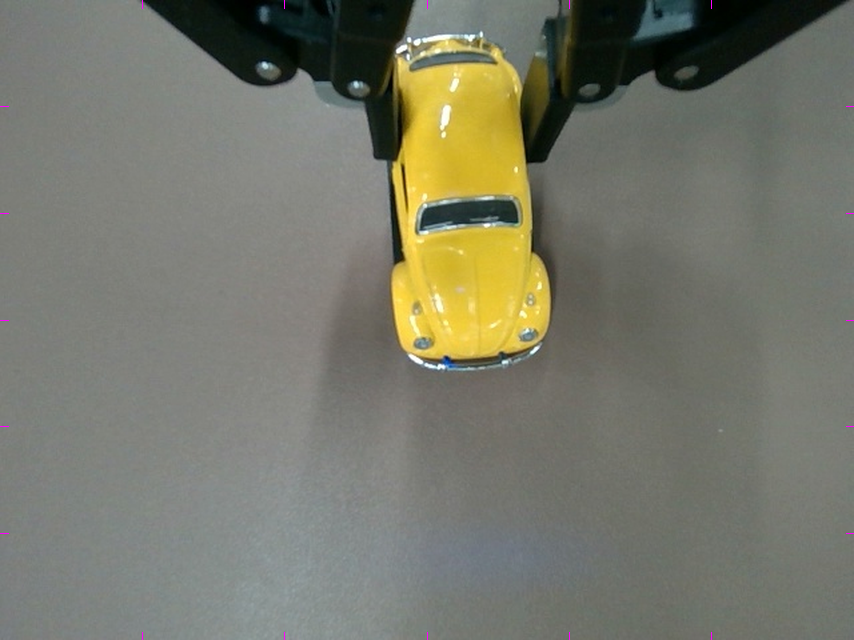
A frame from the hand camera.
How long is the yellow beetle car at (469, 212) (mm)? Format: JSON {"estimate_mm": 95}
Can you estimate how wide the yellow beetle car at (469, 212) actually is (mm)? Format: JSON {"estimate_mm": 37}
